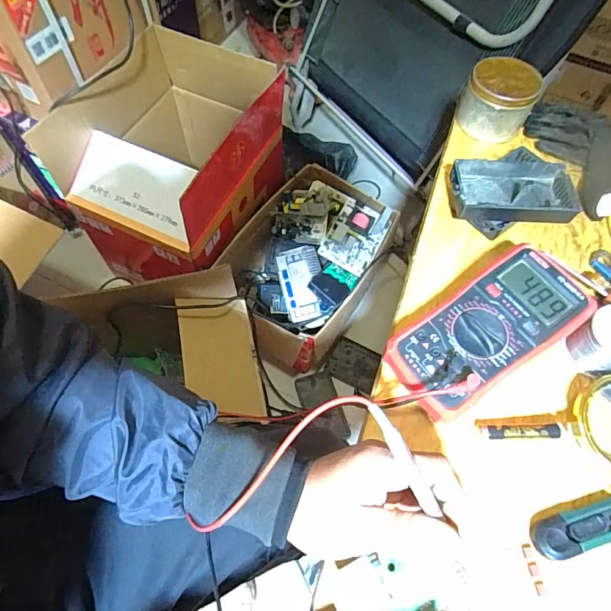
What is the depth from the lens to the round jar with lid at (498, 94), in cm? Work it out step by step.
Opposite edges: (517, 59), (477, 140)
True size across the view ≈ 11.4 cm
Size in pixels = √((517 - 477)² + (140 - 59)²) = 90 px
Focal length ≈ 430 px
Depth = focal length · true size / size in pixels = 430 · 11.4 / 90 = 54.5 cm
